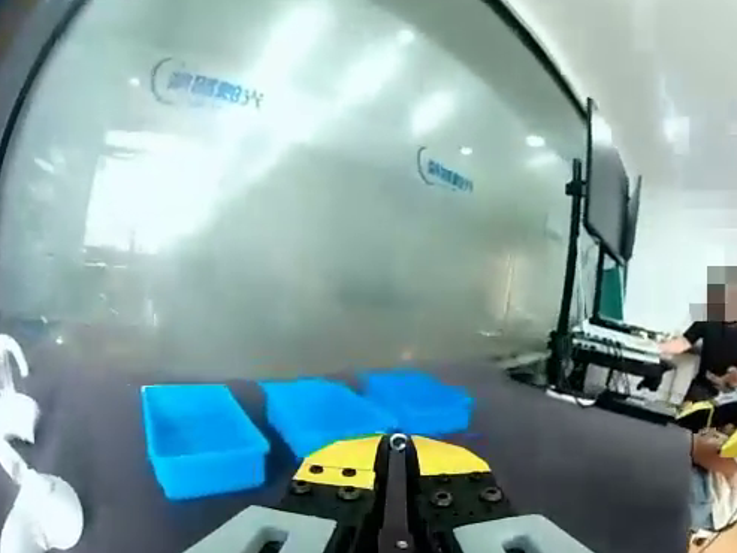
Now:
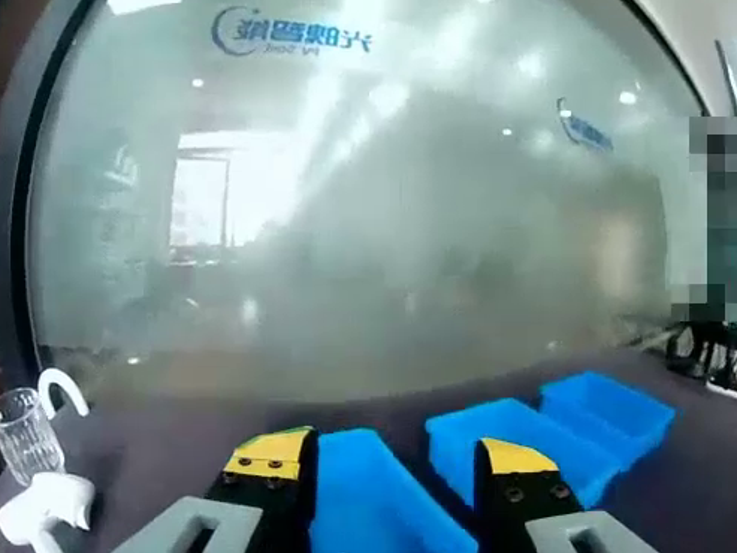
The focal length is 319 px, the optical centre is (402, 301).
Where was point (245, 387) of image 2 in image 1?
[145, 365]
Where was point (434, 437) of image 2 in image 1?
[269, 395]
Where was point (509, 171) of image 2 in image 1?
[359, 208]
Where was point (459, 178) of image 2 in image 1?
[315, 214]
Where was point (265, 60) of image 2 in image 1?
[185, 110]
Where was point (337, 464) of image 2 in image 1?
[200, 407]
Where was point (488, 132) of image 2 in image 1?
[345, 177]
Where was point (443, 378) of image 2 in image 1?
[296, 372]
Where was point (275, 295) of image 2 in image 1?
[171, 293]
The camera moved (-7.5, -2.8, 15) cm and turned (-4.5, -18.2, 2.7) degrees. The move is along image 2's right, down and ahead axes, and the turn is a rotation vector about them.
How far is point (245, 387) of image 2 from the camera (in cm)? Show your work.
In image 1: (145, 365)
Lens distortion: too large to triangulate
Depth by eye ≈ 39.3 cm
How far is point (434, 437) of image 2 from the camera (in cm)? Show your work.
In image 1: (269, 395)
Lens distortion: too large to triangulate
Depth by eye ≈ 28.3 cm
